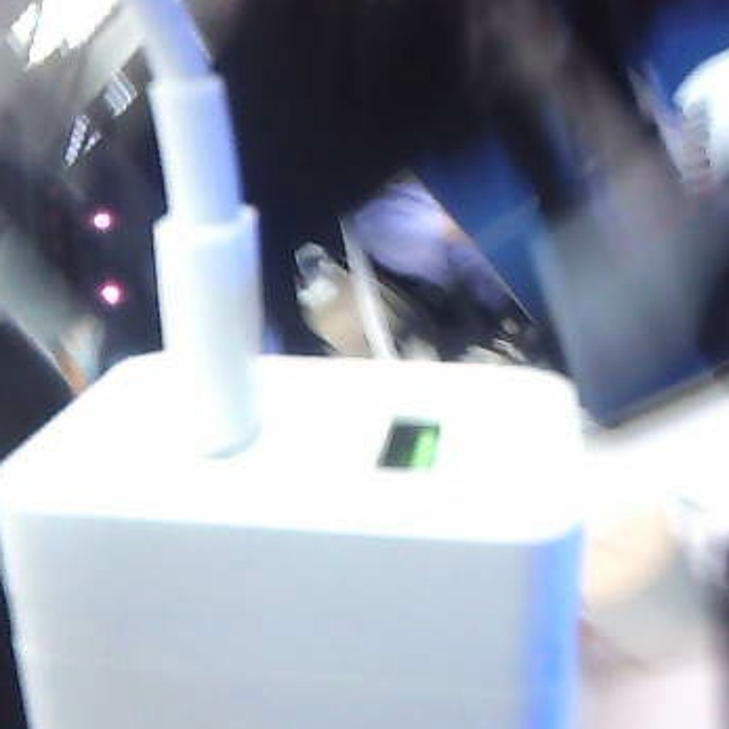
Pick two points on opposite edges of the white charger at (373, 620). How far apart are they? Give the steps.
Physical span ~ 4.1 cm
Edges: (13, 620), (576, 620)
Span in pixels = 576 - 13 = 563 px
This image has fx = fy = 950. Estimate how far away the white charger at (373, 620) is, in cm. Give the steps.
Depth = focal length * physical span / span in pixels = 950 * 4.1 / 563 = 6.9 cm
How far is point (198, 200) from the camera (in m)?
0.074
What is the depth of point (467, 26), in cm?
16.1
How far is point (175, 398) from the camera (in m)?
0.077
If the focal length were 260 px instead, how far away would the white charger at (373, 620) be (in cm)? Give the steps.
Depth = focal length * physical span / span in pixels = 260 * 4.1 / 563 = 1.9 cm
